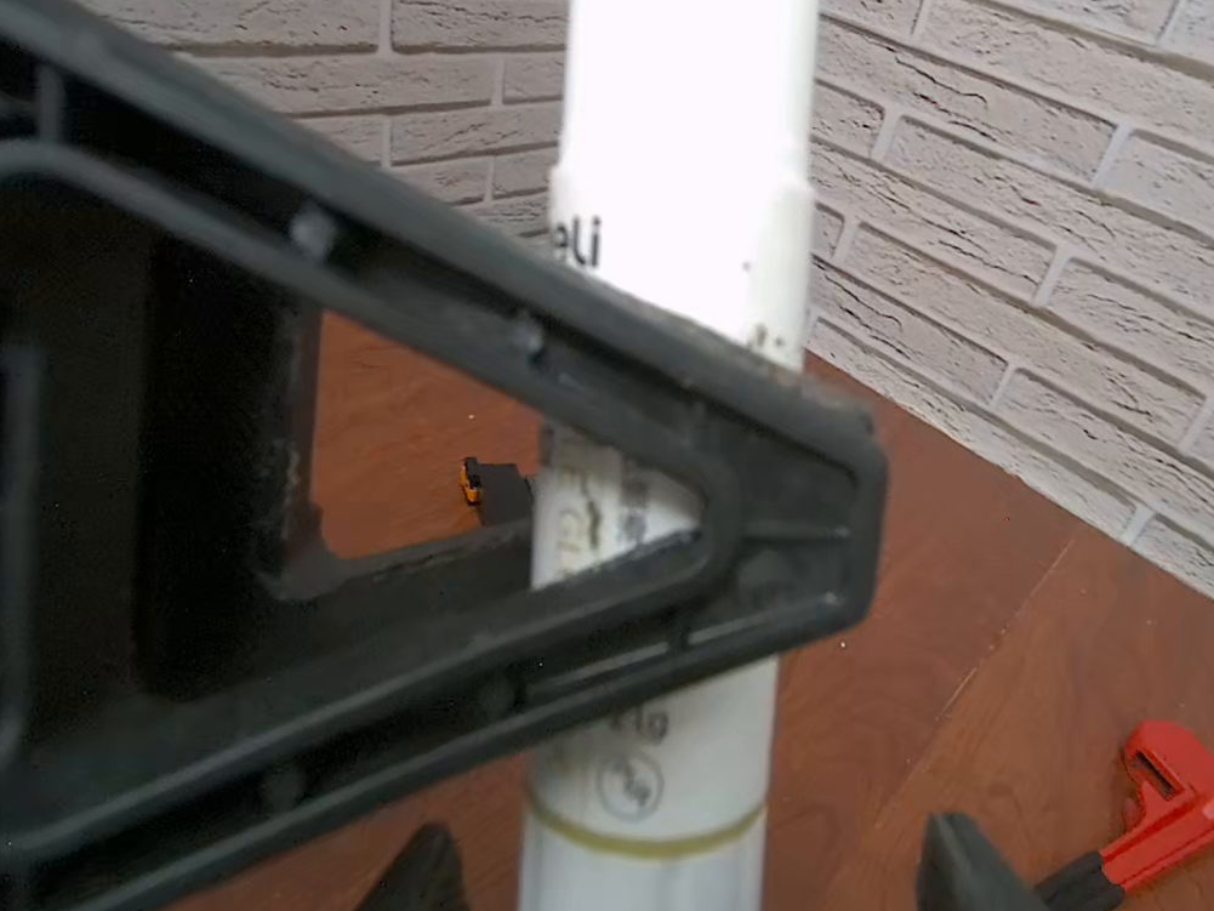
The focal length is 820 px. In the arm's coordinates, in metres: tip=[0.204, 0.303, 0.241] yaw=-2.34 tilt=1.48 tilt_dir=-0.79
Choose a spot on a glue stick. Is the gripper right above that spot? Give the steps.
Glue stick: at (668, 192)
Going straight down, the gripper lands at: (681, 862)
Error right in the image ~ -0.014 m
Error up in the image ~ 0.013 m
Image right, in the arm's axes = (cos(yaw), sin(yaw)) = (cos(-2.34), sin(-2.34)) = (-0.696, -0.718)
Image up, in the arm's axes = (-sin(yaw), cos(yaw)) = (0.718, -0.696)
Move = error right * image right + error up * image up = -0.014 * (-0.696, -0.718) + 0.013 * (0.718, -0.696) = (0.019, 0.001) m
Goal = tip + move = (0.204, 0.303) + (0.019, 0.001) = (0.223, 0.304) m
Distance to move = sqrt(0.019**2 + 0.001**2) = 0.019 m
Lined up (within 0.02 m)? 0.019 < 0.02, so yes
